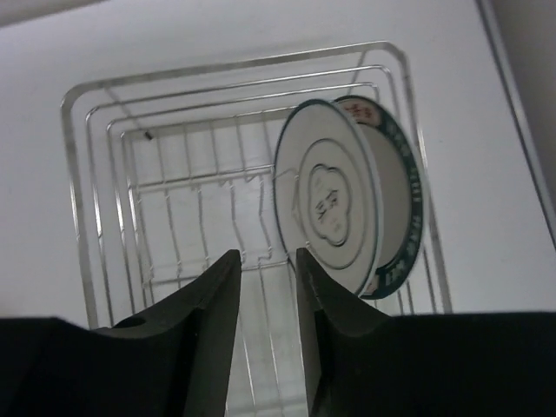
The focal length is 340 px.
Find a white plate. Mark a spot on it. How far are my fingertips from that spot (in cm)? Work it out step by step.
Where the fingertips would meet: at (267, 255), depth ≈ 14.9 cm
White plate: at (398, 161), depth ≈ 25.6 cm
Ahead = object depth - fingertip depth = 25.6 - 14.9 = 10.7 cm
Right of the fingertips ≈ 9.4 cm
Down from the fingertips ≈ -5.6 cm
Total distance = √(ahead² + right² + down²) = √(10.7² + 9.4² + (-5.6)²) = 15.3 cm
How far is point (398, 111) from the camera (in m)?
0.41
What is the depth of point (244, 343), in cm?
39.3
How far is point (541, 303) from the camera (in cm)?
40.6
